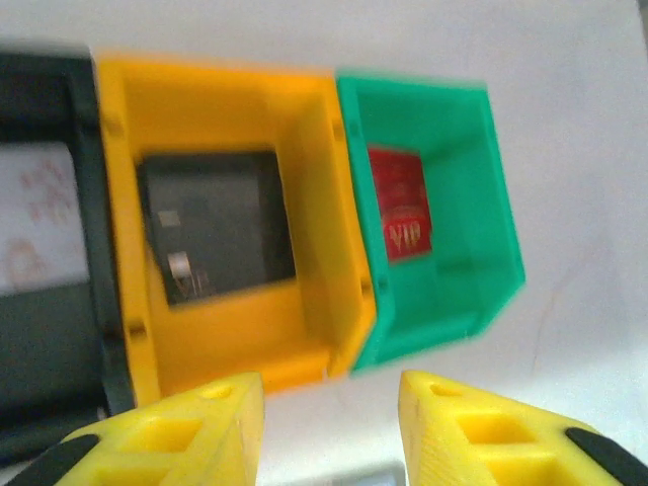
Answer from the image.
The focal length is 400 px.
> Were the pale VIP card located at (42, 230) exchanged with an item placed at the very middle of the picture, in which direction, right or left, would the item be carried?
left
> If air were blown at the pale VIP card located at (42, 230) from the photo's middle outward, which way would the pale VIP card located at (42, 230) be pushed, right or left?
left
